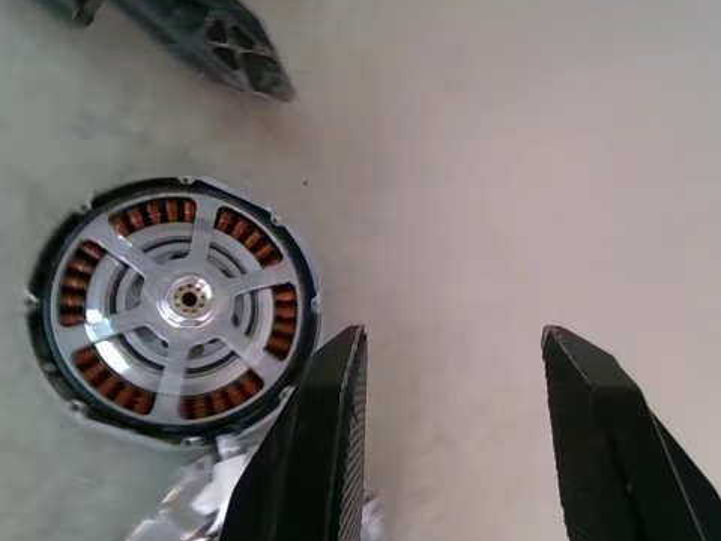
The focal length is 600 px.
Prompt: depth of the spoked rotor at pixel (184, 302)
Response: 20.2cm.

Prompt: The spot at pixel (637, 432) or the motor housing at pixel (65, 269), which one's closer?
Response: The spot at pixel (637, 432).

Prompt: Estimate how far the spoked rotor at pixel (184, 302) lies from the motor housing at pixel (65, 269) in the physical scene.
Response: 3.7cm.

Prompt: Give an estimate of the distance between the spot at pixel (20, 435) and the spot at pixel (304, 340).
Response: 9.2cm.

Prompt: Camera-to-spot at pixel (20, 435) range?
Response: 18.8cm.

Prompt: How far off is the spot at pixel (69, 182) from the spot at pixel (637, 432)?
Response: 20.6cm.

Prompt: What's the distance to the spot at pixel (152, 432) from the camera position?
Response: 19.3cm.

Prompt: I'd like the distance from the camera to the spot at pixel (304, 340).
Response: 21.3cm.

